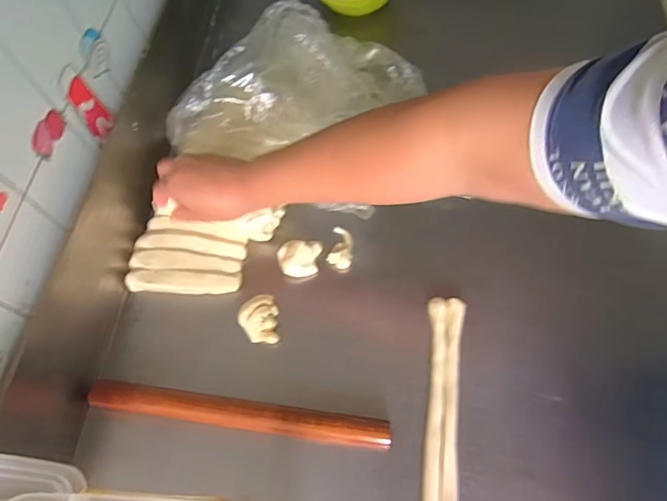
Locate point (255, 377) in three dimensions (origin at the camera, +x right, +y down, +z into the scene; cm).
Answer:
(-8.3, 13.5, 51.2)

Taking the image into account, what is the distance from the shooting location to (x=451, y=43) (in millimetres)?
1141

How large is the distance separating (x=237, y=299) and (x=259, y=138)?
7.82 inches

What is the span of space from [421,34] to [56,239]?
929 millimetres

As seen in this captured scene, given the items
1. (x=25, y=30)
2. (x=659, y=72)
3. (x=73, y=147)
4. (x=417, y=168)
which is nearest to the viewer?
(x=659, y=72)

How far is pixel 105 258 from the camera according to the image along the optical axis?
0.579 m

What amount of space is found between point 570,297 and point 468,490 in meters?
0.227

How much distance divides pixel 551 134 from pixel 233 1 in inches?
36.97

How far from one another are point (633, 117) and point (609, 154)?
0.071ft

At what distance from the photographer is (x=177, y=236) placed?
0.567 meters

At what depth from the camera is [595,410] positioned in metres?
0.471

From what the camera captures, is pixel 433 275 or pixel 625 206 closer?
pixel 625 206

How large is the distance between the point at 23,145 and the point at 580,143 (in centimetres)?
48.8

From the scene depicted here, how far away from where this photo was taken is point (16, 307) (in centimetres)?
46.6

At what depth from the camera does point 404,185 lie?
368 mm

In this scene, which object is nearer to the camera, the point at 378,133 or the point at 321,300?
the point at 378,133

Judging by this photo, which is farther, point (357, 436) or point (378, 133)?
point (357, 436)

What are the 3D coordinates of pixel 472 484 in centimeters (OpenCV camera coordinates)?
(13.2, 22.2, 45.4)

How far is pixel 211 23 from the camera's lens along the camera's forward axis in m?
0.780

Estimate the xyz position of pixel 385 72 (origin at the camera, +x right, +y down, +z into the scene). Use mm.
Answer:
(73, -249, 667)

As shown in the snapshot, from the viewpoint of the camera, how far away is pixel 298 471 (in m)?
0.471

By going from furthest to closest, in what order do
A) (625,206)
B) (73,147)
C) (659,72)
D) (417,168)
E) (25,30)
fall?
(73,147), (25,30), (417,168), (625,206), (659,72)

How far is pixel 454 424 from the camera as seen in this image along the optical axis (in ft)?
1.553
